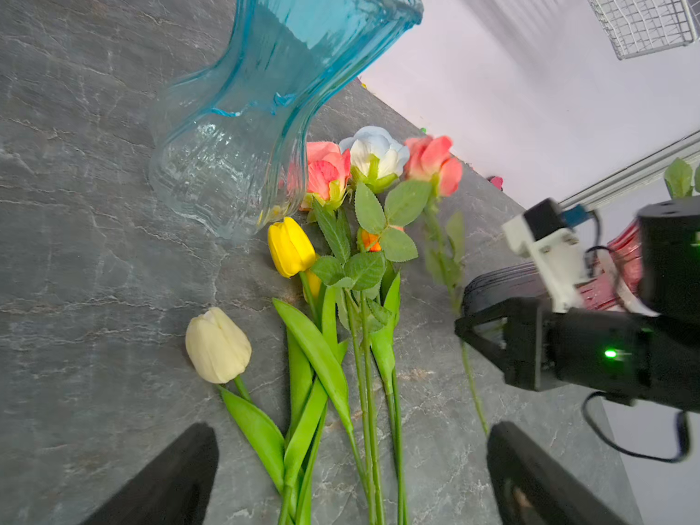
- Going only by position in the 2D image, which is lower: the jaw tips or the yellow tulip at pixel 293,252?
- In the 2D image, the jaw tips appear lower than the yellow tulip at pixel 293,252.
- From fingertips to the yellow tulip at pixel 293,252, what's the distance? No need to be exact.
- Distance is 17 centimetres.
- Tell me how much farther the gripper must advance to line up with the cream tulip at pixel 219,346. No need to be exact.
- Roughly 9 centimetres ahead of the tips.
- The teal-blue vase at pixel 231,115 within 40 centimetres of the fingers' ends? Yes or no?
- yes
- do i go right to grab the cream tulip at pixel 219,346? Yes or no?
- no
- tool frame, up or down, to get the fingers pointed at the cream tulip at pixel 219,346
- You'd move down.
